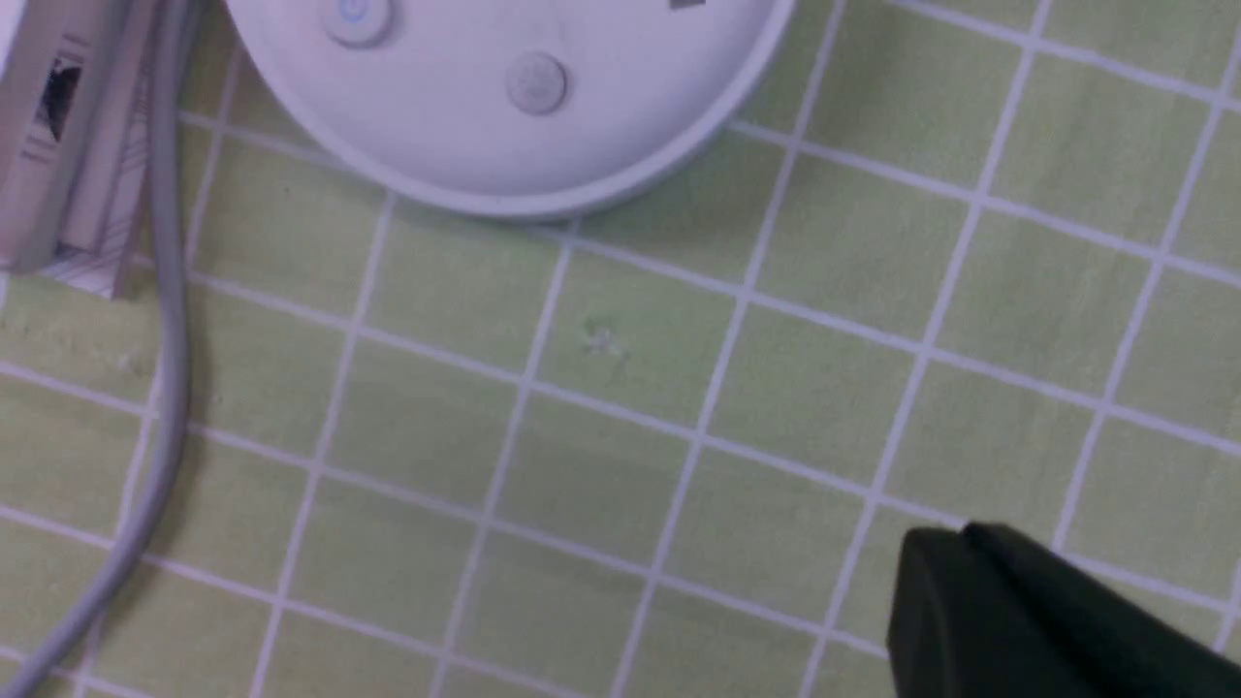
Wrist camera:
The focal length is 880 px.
### Looking at the picture, what's the actual width of the plain grey button at column 536, row 71? Tell me briefly.
The width of the plain grey button at column 536, row 71 is 13 mm.

### Range to the plain grey button at column 536, row 71? Tell me briefly.
The plain grey button at column 536, row 71 appears at a camera distance of 193 mm.

